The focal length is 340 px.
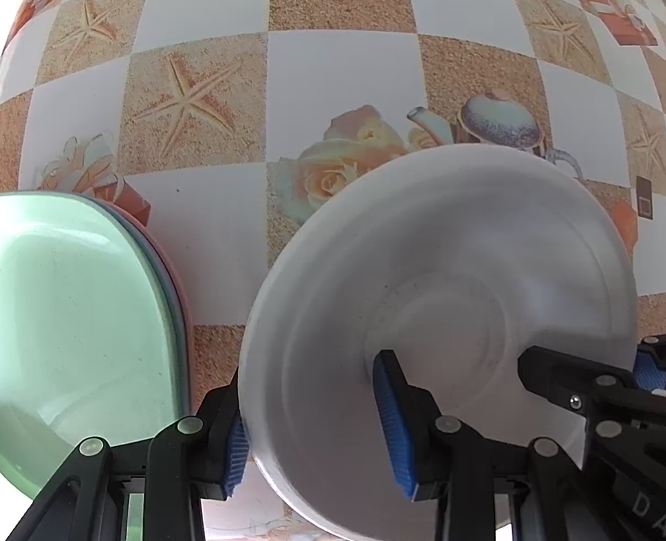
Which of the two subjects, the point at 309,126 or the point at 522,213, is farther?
the point at 309,126

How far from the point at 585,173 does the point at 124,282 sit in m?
0.236

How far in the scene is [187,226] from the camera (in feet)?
0.429

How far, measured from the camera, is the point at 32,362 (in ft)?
0.415

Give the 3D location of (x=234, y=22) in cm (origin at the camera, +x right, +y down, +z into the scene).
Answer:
(-4.5, -11.9, 12.7)

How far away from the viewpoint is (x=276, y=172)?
13.3 centimetres

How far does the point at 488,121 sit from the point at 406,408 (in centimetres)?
13.2

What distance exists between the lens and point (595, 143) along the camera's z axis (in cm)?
14.6

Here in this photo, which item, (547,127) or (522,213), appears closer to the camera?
(522,213)

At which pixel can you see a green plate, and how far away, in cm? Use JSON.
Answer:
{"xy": [61, 335], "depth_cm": 12.7}

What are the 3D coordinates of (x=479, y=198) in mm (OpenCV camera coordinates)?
(42, -21, 91)

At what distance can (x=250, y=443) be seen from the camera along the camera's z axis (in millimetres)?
88

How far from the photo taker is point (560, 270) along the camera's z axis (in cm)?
10.4

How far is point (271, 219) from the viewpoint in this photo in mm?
134

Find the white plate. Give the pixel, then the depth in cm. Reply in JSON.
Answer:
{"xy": [443, 341], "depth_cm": 12.1}

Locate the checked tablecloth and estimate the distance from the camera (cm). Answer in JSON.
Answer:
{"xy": [344, 80], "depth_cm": 13.3}

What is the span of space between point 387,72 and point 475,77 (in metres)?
0.046

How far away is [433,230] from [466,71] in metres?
0.098

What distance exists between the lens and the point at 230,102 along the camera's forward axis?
0.129 m
